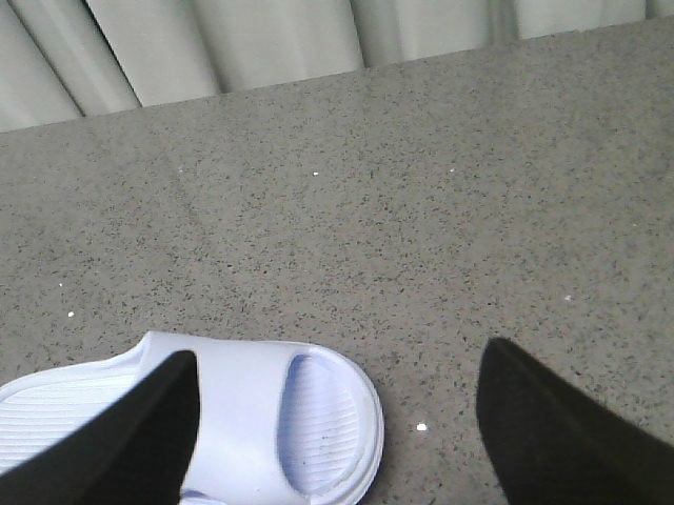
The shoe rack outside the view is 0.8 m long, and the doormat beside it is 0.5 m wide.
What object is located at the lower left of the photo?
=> A slipper
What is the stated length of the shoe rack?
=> 0.8 m
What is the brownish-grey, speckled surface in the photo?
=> The floor
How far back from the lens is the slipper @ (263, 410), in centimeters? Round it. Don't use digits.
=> Twenty-five centimetres.
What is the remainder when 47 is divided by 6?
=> The remainder is 5.
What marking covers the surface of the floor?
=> Small dark speckles
